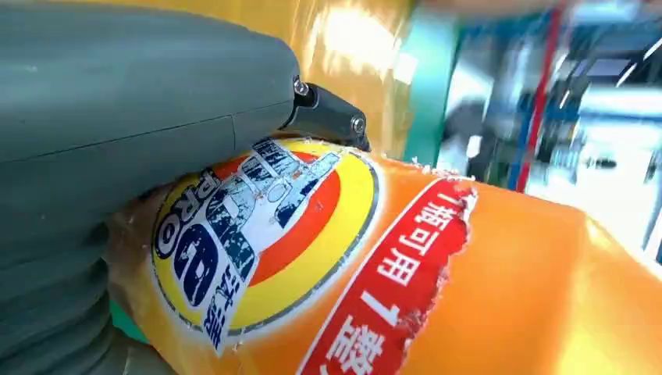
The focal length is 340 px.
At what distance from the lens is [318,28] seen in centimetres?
39.4

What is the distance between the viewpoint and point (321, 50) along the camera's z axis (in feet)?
1.33
